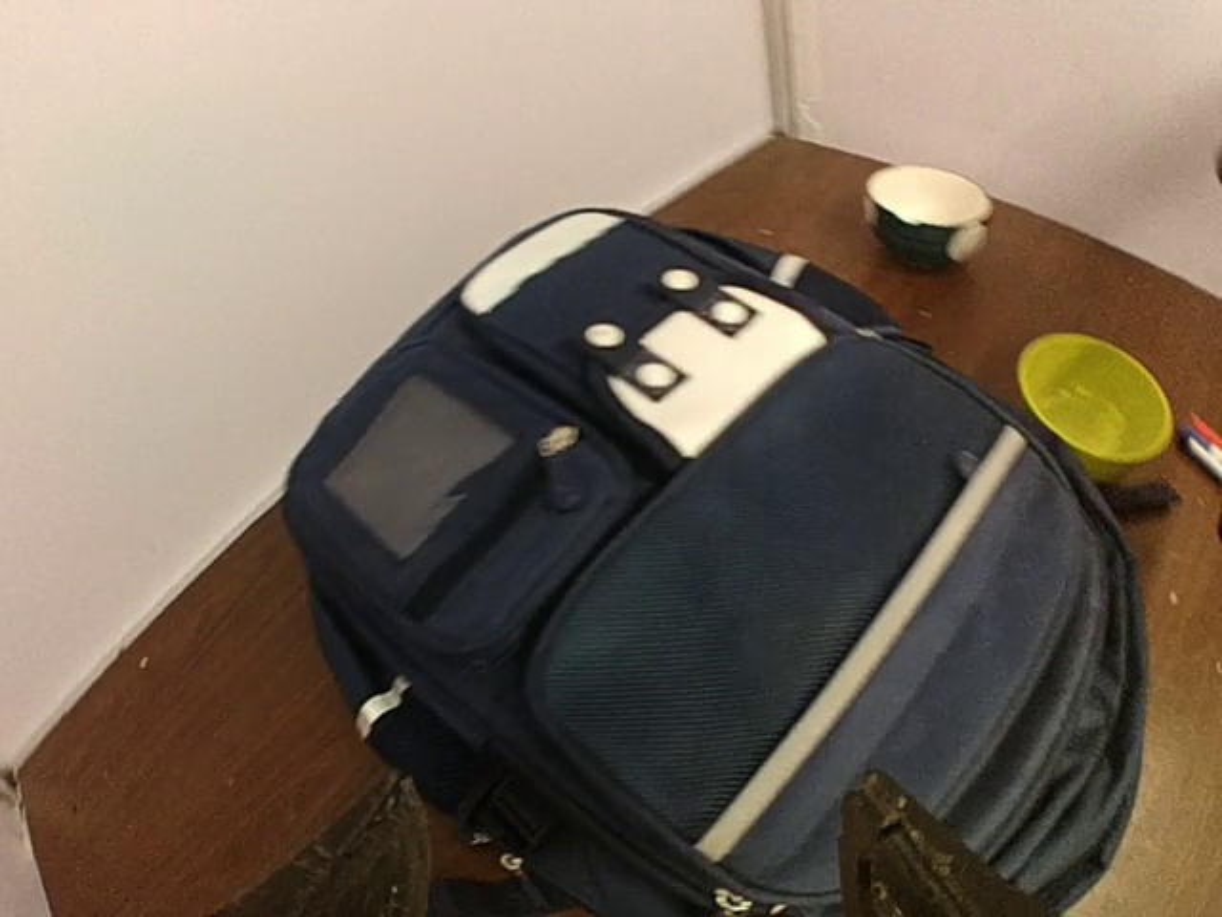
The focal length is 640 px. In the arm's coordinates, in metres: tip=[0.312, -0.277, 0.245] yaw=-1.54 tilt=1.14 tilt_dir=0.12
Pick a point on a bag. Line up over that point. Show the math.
Bag: pixel (676, 554)
Spot straight below the gripper: (700, 872)
Error right in the picture ≈ -0.002 m
Error up in the picture ≈ 0.115 m
Picture right, in the arm's axes = (cos(yaw), sin(yaw)) = (cos(-1.54), sin(-1.54)) = (0.031, -1.000)
Picture up, in the arm's axes = (-sin(yaw), cos(yaw)) = (1.000, 0.031)
Move = error right * picture right + error up * picture up = -0.002 * (0.031, -1.000) + 0.115 * (1.000, 0.031) = (0.115, 0.006) m
Target = tip + move = (0.312, -0.277) + (0.115, 0.006) = (0.427, -0.271) m
Distance to move = sqrt(0.115^2 + 0.006^2) = 0.115 m
Lined up before moving (within 0.02 m)? 0.115 >= 0.02, so no
